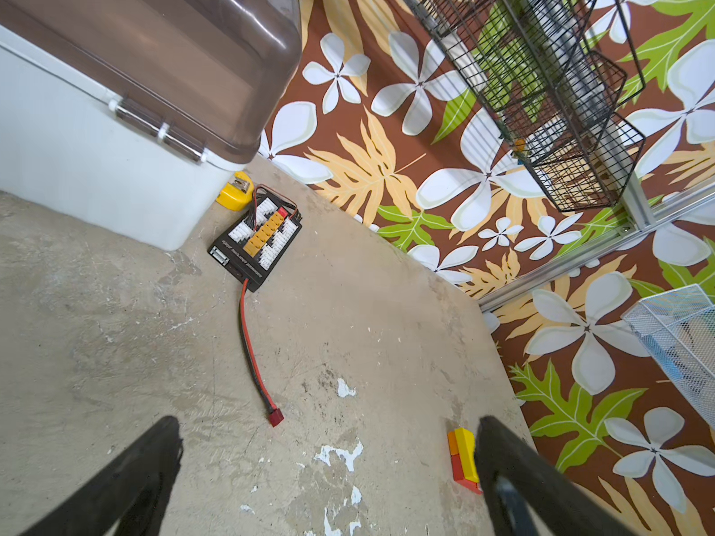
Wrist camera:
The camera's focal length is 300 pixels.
After releasing the tower at (463, 452), which way in the camera image should the wrist move to get to the red lead at (249, 343), left or right?
left
To slide the red lead at (249, 343) away from the centre of the photo, which side of it should you push on, right or left?
right
